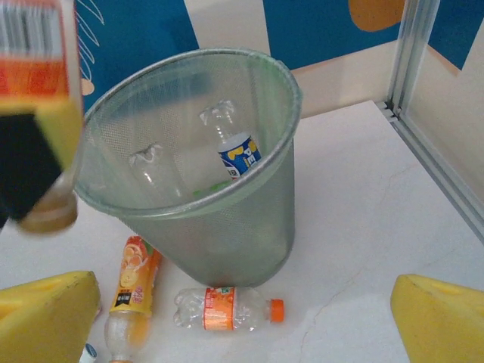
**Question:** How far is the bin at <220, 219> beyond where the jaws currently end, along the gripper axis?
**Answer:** 0.171 m.

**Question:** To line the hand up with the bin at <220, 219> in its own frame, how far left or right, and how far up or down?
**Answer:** 0.022 m to the left; 0.090 m down.

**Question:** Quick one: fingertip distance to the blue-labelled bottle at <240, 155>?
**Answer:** 0.346 m.

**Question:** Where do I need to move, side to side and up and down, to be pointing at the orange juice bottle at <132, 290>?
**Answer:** 0.168 m to the left; 0.277 m down.

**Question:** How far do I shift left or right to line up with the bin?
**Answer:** 0.022 m to the left.

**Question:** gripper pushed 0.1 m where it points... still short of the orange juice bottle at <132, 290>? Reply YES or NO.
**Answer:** YES.

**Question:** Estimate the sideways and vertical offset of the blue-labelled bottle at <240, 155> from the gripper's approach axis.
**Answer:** 0.004 m to the left; 0.088 m down.

